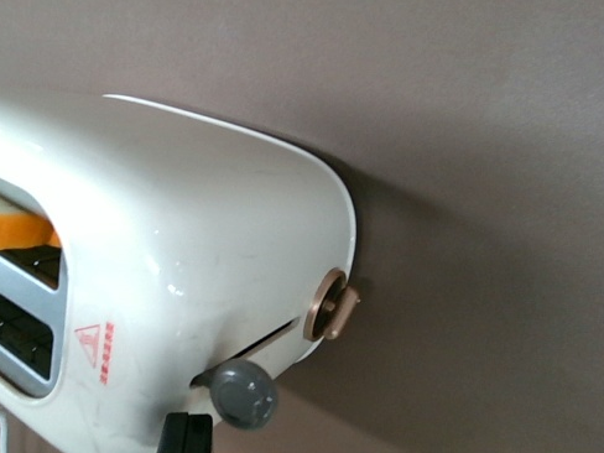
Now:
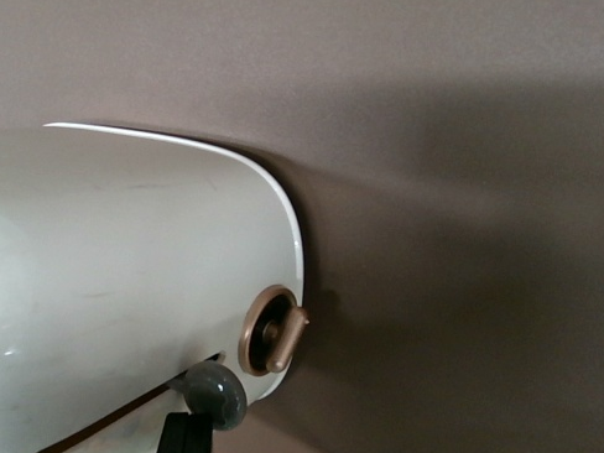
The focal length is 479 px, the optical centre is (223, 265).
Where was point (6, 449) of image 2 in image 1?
[179, 371]
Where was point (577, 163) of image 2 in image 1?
[587, 203]
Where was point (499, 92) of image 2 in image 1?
[538, 140]
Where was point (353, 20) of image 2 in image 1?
[428, 61]
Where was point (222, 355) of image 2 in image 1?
[296, 321]
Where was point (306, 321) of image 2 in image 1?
[358, 300]
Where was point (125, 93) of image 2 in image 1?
[194, 80]
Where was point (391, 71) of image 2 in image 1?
[454, 108]
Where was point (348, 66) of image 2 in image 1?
[417, 97]
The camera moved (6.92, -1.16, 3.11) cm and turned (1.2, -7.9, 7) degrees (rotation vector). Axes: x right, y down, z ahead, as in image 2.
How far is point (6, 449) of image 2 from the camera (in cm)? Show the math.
Match in image 1: (179, 371)
Lens distortion: small
Corrected for the turn = (179, 371) rotated by (-1.2, 7.9, -7) degrees = (259, 382)
Disparity in x = 259 − 6 = 253 px
Pixels from centre = 259 − 223 = 36 px
Depth = (focal length × move right − pixels from centre × move ahead) / disparity = (479 × 6.92 − 36 × 3.11) / 253 = (3314.68 − 111.96) / 253 = 3202.72 / 253 = 12.7 cm
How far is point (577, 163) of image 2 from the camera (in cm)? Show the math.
Match in image 1: (587, 203)
Lens distortion: small
Corrected for the turn = (587, 203) rotated by (-1.2, 7.9, -7) degrees = (691, 152)
Disparity in x = 691 − 577 = 114 px
Pixels from centre = 691 − 223 = 468 px
Depth = (focal length × move right − pixels from centre × move ahead) / disparity = (479 × 6.92 − 468 × 3.11) / 114 = (3314.68 − 1455.48) / 114 = 1859.2 / 114 = 16.3 cm
